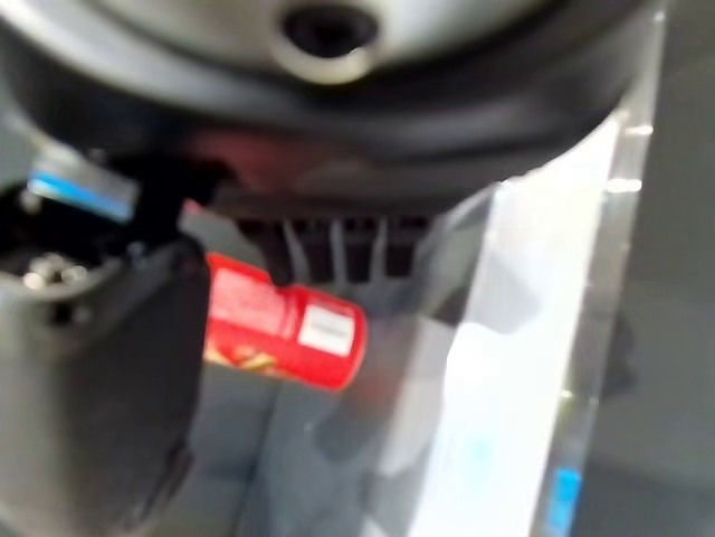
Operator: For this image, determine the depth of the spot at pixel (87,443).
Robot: 3.1 inches.
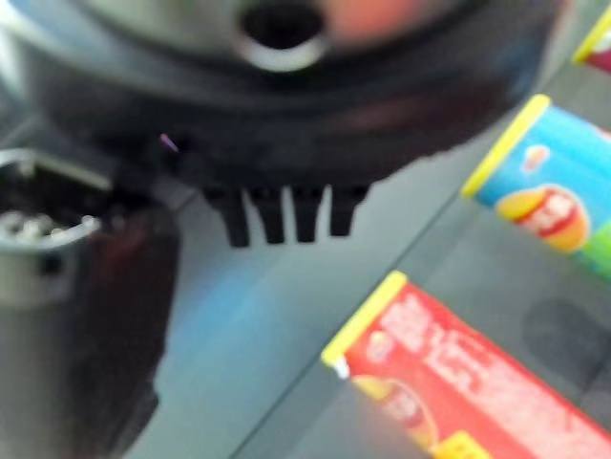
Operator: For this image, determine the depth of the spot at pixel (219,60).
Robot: 1.7 inches.
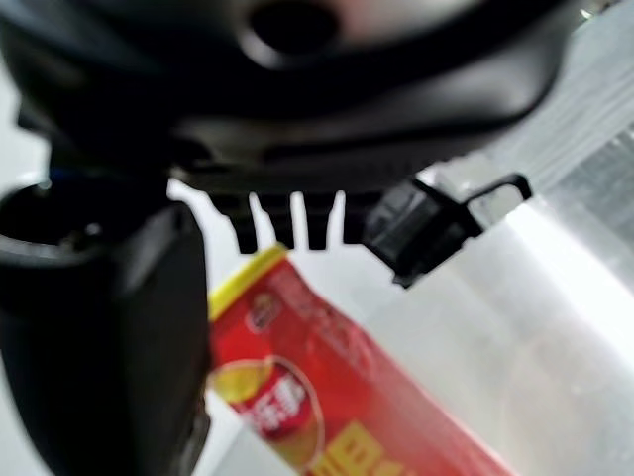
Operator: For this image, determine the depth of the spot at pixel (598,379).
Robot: 8.5 inches.
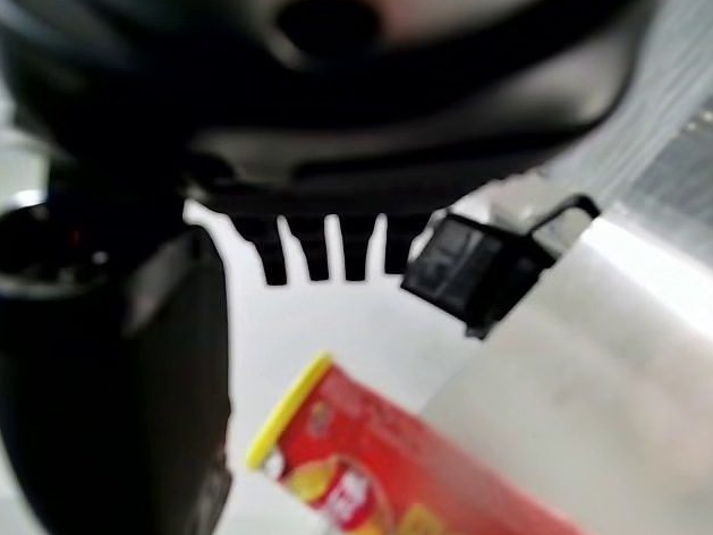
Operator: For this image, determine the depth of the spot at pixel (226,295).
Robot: 3.9 inches.
